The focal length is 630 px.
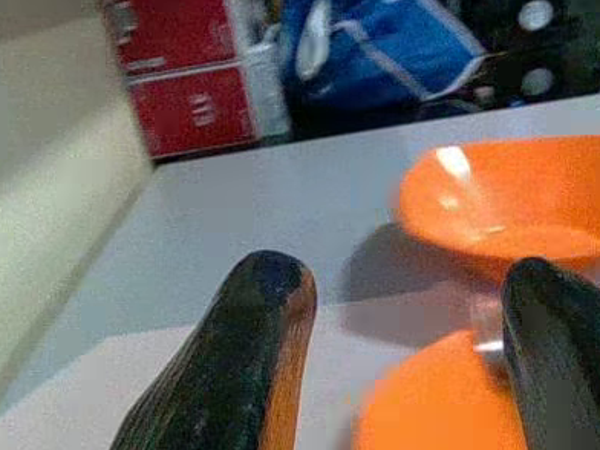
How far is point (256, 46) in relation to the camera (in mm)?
820

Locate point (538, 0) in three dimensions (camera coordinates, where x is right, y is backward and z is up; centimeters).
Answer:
(38.7, -98.1, 36.5)

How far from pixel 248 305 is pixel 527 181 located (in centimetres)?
42.6

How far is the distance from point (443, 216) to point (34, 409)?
0.297m

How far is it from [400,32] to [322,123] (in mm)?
163

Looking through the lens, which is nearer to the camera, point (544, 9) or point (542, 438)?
point (542, 438)

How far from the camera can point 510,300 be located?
0.097 meters

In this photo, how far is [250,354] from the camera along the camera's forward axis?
70 mm

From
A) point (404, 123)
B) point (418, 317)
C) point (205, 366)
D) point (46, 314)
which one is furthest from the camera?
point (404, 123)

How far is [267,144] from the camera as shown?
0.834m

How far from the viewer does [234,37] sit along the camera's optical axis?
2.628ft

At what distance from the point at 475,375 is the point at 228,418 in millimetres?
274

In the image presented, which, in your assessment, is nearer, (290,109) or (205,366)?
(205,366)

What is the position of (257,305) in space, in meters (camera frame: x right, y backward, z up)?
(-0.005, -0.079, -0.010)

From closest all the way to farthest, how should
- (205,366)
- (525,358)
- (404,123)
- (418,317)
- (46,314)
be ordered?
(205,366) → (525,358) → (418,317) → (46,314) → (404,123)

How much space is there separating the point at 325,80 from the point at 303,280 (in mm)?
779

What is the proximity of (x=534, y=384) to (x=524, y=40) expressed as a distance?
3.394 ft

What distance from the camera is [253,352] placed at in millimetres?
70

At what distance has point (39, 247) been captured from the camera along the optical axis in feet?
1.804

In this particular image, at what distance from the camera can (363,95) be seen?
2.805ft

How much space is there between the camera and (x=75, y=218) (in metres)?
0.622

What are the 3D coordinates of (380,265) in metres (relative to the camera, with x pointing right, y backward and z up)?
(0.060, -0.459, -0.030)

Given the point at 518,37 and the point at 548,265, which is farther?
the point at 518,37
